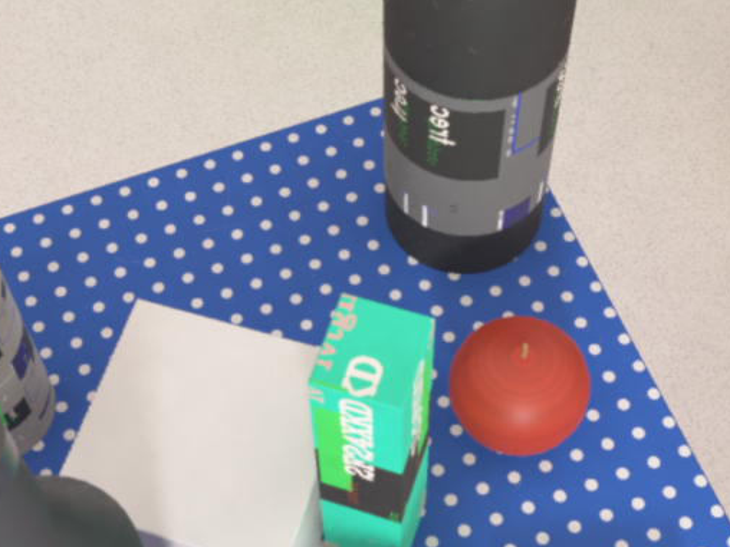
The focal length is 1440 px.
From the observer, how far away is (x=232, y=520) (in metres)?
0.639

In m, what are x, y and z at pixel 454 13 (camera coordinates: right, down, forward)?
(0.038, -0.109, 0.604)

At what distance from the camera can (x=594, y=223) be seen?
5.750ft

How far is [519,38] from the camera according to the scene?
0.618m

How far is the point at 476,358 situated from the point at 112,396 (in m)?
0.174

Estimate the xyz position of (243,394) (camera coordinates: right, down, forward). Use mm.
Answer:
(-57, 57, 671)

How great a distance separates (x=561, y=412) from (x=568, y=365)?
2.3 cm

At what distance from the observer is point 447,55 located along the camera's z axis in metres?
0.629

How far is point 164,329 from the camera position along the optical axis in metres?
0.689

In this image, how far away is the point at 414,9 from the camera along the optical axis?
616 millimetres

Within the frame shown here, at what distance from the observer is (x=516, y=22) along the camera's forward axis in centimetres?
60.8

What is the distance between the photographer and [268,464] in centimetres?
65.3

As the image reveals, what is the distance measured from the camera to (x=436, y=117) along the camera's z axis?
0.670 meters

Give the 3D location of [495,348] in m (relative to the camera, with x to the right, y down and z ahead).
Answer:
(0.062, 0.036, 0.693)
